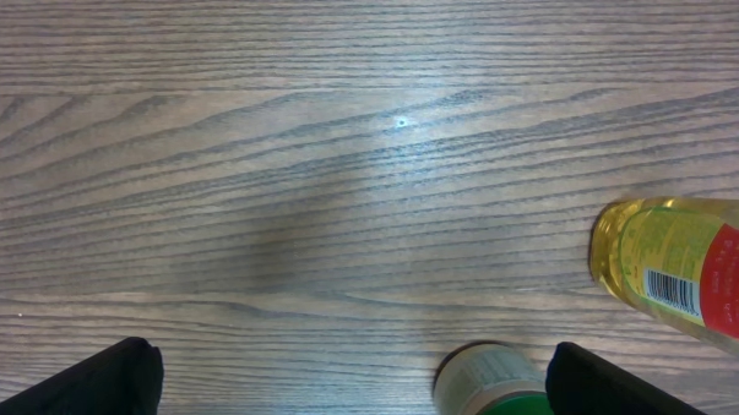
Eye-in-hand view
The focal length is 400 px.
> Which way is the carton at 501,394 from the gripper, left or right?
Right.
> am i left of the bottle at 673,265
Yes.
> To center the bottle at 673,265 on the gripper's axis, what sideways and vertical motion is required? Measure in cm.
Right by 14.8 cm, then down by 2.4 cm.
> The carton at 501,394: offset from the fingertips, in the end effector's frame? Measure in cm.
Right by 7.5 cm, then down by 8.7 cm, then forward by 6.4 cm.
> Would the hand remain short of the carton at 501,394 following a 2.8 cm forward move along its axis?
Yes.
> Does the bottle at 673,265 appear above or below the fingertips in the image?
Above.
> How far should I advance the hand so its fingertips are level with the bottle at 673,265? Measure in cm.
8.1 cm.
